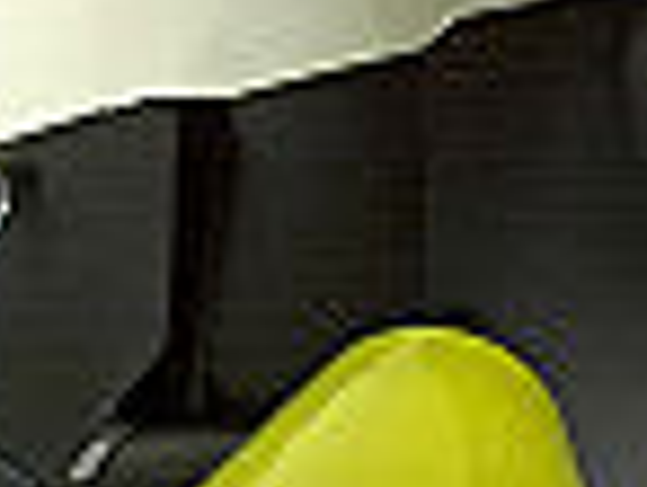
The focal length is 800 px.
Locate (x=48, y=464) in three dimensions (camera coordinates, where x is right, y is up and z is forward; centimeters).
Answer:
(-18.2, -15.1, 57.5)

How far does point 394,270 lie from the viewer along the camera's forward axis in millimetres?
513

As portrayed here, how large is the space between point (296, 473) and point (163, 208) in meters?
0.485

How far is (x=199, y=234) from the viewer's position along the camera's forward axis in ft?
1.937

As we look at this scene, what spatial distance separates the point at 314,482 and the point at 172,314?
46.0cm

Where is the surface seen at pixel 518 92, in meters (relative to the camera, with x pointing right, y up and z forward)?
(0.115, 0.089, 0.465)

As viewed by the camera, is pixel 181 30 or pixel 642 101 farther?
pixel 181 30

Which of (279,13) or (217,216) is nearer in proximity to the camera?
(217,216)

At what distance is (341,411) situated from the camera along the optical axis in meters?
0.141

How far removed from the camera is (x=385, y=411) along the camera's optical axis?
0.139 meters

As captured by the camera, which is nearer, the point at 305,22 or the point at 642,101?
the point at 642,101

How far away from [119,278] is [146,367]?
0.073m

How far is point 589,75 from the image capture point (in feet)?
1.459

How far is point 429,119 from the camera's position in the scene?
1.612 ft

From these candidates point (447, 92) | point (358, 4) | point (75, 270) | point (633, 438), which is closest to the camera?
point (633, 438)

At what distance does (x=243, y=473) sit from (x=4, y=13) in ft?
3.658

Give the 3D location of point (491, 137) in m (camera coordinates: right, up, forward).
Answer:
(0.099, 0.063, 0.467)

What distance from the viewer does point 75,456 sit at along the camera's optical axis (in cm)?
56.5

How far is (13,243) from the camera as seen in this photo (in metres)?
0.654

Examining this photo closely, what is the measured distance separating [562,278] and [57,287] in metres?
0.373

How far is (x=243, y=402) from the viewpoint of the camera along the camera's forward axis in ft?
1.777

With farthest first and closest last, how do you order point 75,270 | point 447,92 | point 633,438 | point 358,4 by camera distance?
1. point 358,4
2. point 75,270
3. point 447,92
4. point 633,438

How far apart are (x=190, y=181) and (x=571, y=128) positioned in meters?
0.279
